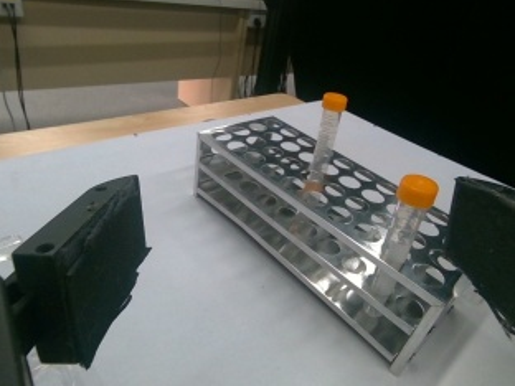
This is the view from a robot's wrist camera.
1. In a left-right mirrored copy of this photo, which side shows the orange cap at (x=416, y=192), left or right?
left
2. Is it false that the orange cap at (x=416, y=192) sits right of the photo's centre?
no
